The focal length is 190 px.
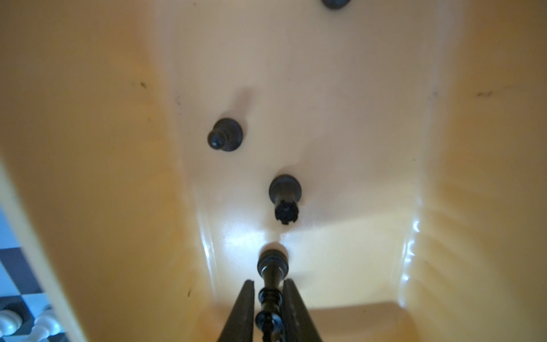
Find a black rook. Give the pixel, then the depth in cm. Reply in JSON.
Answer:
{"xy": [284, 198], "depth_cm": 8.7}

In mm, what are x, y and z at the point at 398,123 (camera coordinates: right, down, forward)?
(67, -27, 97)

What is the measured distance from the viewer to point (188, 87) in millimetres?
94

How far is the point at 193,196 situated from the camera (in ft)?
0.364

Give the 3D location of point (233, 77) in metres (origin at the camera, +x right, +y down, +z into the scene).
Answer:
(-0.017, -0.047, 0.093)

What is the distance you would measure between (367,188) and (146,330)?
0.410 ft

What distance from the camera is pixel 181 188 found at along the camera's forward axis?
0.356ft

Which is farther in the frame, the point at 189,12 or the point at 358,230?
the point at 358,230

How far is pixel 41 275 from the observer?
51mm

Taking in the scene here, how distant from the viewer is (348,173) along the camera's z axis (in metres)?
0.105

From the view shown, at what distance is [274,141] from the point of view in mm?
101

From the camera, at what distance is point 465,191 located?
90mm

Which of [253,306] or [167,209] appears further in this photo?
[167,209]

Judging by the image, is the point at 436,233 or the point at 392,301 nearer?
the point at 436,233

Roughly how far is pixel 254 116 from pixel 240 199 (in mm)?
44

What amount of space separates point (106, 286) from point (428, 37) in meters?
0.159

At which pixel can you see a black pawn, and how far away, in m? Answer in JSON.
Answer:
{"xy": [225, 136], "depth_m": 0.082}

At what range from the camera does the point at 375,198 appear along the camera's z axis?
4.31 inches

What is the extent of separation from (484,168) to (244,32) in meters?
0.118
